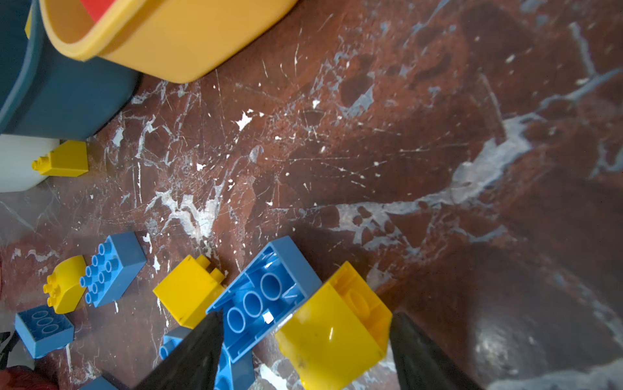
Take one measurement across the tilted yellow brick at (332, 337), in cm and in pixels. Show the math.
True size ≈ 4.4 cm
Edges: (295, 369), (378, 298)
Size in the image = √((378 − 295)² + (369 − 298)²) = 109 px
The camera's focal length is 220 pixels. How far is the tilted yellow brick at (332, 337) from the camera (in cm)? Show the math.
Distance from the camera = focal length × true size ÷ size in the image = 220 × 4.4 ÷ 109 = 8.9 cm
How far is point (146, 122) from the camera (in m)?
0.194
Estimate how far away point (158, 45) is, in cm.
11.4
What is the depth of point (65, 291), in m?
0.232
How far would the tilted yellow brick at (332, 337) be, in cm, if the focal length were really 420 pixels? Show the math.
Distance from the camera = focal length × true size ÷ size in the image = 420 × 4.4 ÷ 109 = 17.0 cm
